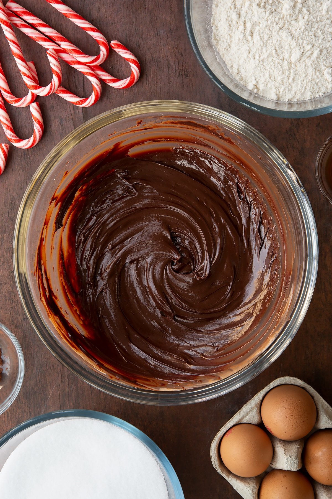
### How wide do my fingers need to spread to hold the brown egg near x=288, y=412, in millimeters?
44 mm

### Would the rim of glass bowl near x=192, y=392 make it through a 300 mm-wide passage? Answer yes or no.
yes

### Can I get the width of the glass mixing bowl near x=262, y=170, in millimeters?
239 mm

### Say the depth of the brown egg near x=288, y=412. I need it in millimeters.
319 mm

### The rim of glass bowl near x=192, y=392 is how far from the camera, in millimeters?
324 mm

